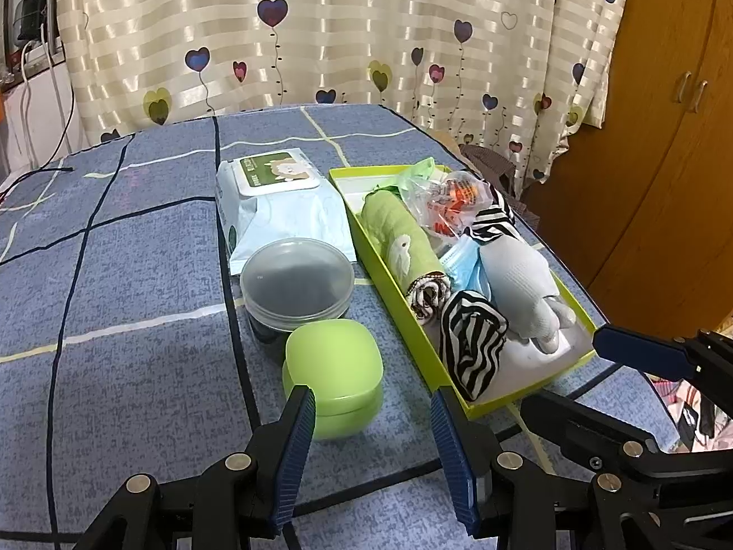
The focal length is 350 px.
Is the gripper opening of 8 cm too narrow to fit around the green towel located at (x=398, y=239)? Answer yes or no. no
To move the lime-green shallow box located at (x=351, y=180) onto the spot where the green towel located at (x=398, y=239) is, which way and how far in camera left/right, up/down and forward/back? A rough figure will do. 4 cm right, 9 cm down, 11 cm back
